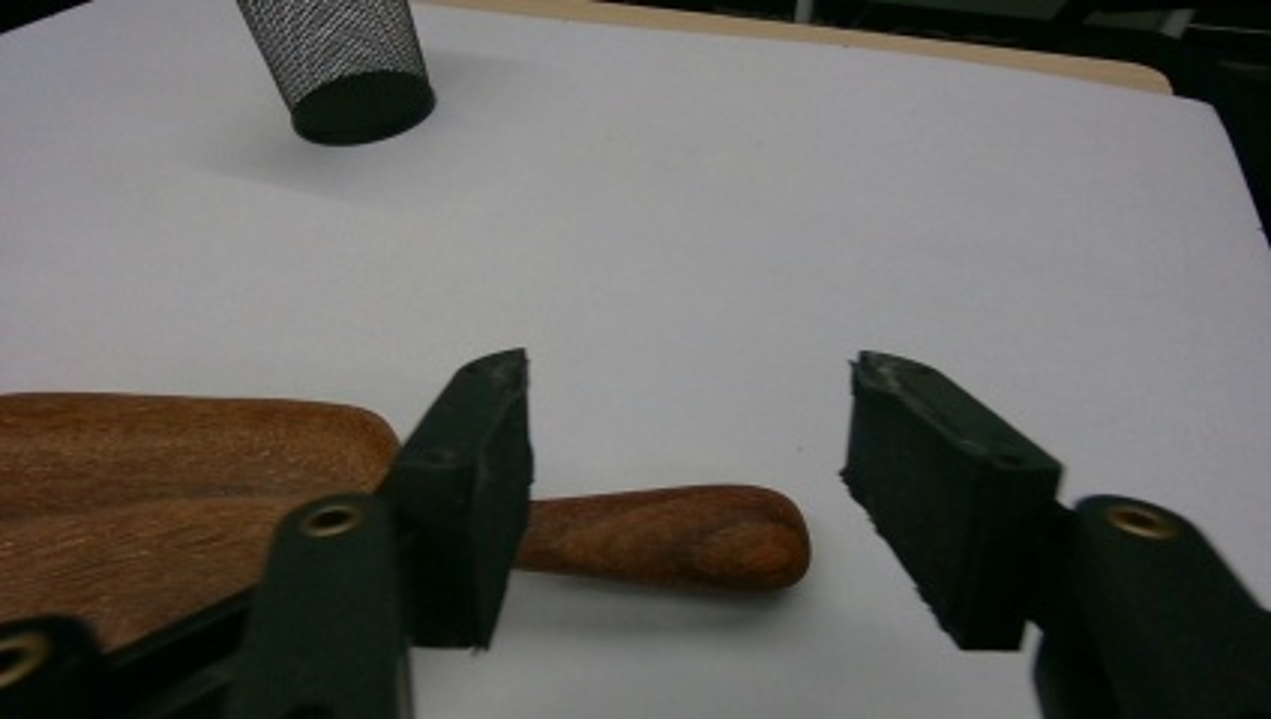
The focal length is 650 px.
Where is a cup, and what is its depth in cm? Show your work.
Position in the image: (337, 46)
Endpoints: (278, 78), (414, 41)
Span in the image = √((414 − 278)² + (78 − 41)²) = 141 px
Physical span ≈ 7.3 cm
Depth = focal length × physical span / span in the image = 650 × 7.3 / 141 = 33.7 cm
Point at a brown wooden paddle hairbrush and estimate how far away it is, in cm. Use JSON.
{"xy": [151, 483], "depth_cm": 16.0}
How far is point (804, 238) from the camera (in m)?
0.292
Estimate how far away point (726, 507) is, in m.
0.176
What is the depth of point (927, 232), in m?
0.293
